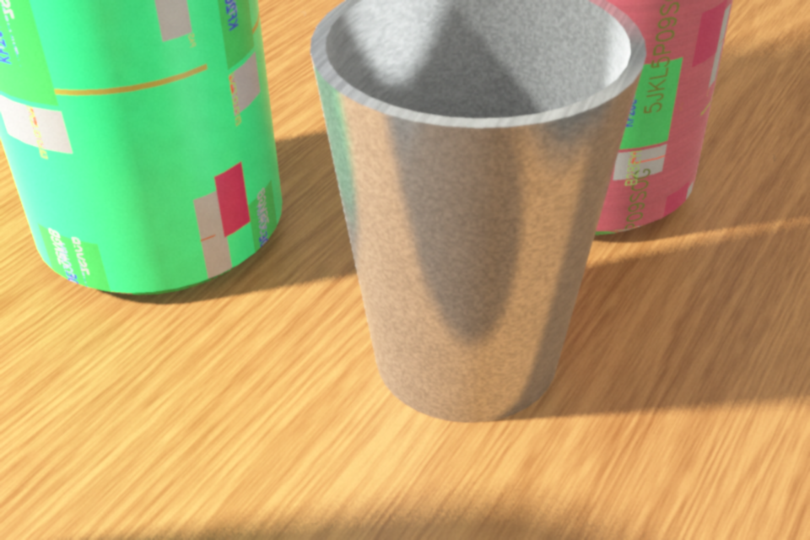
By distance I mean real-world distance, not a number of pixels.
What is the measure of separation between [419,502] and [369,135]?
84mm

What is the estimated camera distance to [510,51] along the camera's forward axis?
222 millimetres

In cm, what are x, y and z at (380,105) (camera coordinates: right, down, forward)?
(-0.4, -2.9, 17.3)

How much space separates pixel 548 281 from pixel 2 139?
5.66 inches

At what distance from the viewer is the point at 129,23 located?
0.697 feet

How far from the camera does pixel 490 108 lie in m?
0.231

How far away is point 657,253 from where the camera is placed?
0.911 feet

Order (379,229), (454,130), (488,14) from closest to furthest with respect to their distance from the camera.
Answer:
1. (454,130)
2. (379,229)
3. (488,14)

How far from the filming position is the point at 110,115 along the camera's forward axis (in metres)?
0.225

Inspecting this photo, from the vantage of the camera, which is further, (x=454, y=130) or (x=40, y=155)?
(x=40, y=155)

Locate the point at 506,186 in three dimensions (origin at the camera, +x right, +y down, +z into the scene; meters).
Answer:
(0.018, -0.015, 0.177)

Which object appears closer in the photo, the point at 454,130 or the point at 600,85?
the point at 454,130

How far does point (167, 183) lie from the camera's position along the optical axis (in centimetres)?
24.0

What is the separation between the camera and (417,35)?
0.720 ft

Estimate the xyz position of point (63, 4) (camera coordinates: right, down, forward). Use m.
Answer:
(-0.073, -0.056, 0.207)

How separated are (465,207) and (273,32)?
0.233 metres

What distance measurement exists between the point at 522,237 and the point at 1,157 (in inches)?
8.20

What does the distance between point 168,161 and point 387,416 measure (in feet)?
0.267

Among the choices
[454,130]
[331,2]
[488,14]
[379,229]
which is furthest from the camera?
[331,2]

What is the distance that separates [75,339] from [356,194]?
0.103 meters

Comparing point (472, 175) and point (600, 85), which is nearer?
point (472, 175)

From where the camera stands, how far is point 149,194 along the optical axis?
0.240 m

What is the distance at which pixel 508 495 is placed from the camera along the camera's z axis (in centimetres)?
21.4
